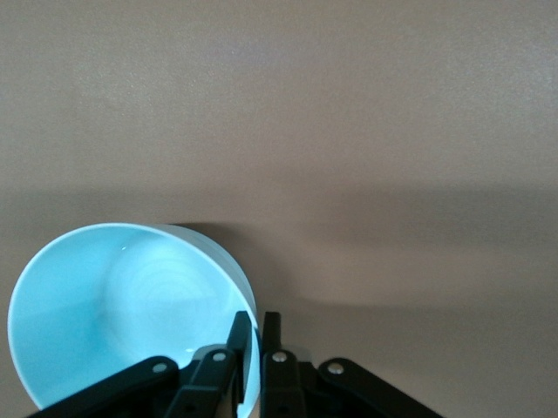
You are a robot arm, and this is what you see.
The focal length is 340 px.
1. What's the depth to the point at x=458, y=91? [inches]
6.2
2. Which is at less depth: the point at x=184, y=16 or the blue bowl at x=113, y=304?
point at x=184, y=16
3. Need to know if the point at x=111, y=157 is further from the camera than the point at x=466, y=15. (Y/N)
Y
4. Find the distance between the point at x=125, y=161 and the camera. [inches]
7.0
5. What's the distance between the point at x=441, y=401 and the blue bowl at x=113, y=304? [inches]
7.6
6. Using depth, how far is the point at x=125, y=161 from the point at x=184, y=16? [inches]
3.1
7. Say the depth of the point at x=238, y=136. [inches]
6.7
8. what depth is the point at x=441, y=401 at
[inches]
7.4
